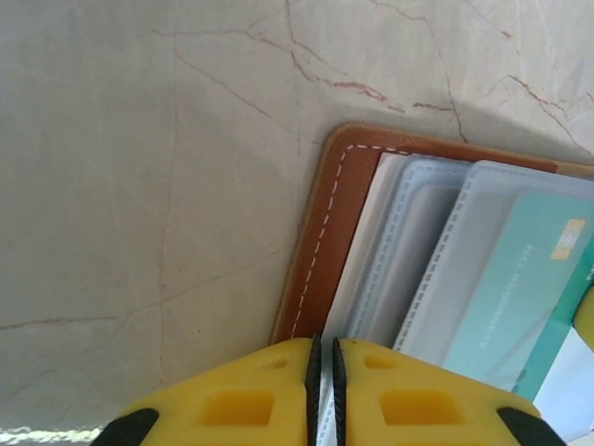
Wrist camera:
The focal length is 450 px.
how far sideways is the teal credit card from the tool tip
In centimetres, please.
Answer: right 5.2 cm
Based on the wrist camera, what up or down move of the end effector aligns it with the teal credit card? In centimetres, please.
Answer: up 1.2 cm
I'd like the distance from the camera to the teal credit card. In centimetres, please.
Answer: about 10.5 cm
